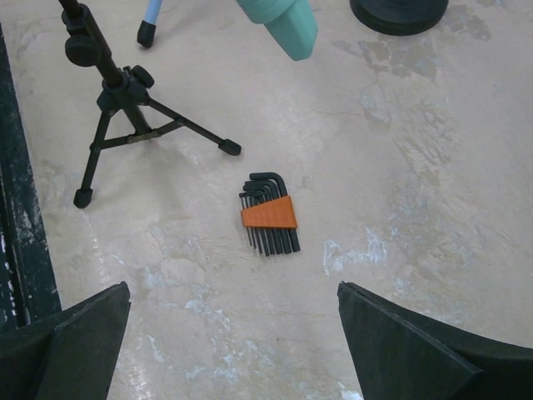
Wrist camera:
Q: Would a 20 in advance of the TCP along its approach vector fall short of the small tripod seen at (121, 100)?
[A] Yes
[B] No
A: B
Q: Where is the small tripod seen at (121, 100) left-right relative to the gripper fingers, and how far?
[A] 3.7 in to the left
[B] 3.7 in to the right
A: A
